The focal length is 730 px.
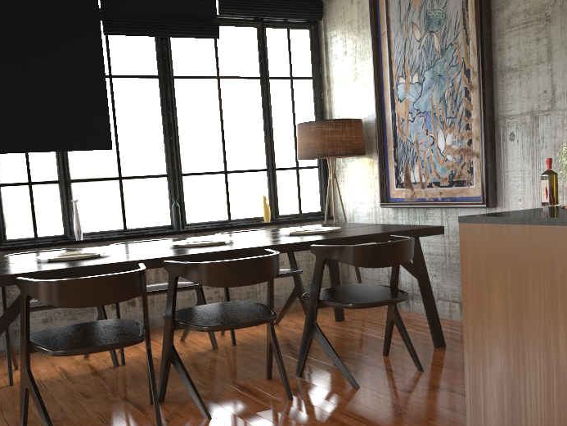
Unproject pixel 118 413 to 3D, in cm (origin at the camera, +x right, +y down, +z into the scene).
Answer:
(-109, 132, 474)

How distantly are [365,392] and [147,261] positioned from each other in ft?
5.56

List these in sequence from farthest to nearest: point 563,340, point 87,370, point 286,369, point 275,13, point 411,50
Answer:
point 275,13, point 411,50, point 87,370, point 286,369, point 563,340

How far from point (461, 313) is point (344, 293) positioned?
6.53 feet

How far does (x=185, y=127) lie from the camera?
7987 millimetres

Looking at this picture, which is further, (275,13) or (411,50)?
(275,13)

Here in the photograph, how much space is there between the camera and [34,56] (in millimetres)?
7211

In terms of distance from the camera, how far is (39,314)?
7194 millimetres

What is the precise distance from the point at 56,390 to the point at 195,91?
3.79 meters

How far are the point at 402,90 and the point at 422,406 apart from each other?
381cm

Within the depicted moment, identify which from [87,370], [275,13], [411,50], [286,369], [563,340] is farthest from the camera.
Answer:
[275,13]

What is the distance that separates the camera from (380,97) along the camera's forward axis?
7653 millimetres

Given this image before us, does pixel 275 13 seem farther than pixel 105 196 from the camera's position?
Yes

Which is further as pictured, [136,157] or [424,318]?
[136,157]

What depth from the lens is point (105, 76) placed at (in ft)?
24.7

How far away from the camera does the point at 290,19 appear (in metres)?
8.55

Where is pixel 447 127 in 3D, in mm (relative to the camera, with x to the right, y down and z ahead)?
(1524, -788, 6763)

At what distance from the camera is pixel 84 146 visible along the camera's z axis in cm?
742

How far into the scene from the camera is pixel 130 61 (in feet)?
25.3

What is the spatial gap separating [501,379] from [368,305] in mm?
2291

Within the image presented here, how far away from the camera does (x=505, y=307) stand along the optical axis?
266 centimetres

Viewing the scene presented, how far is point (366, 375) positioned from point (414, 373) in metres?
0.34

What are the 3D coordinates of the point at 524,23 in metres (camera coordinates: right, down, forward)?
(1.95, -1.52, 5.94)
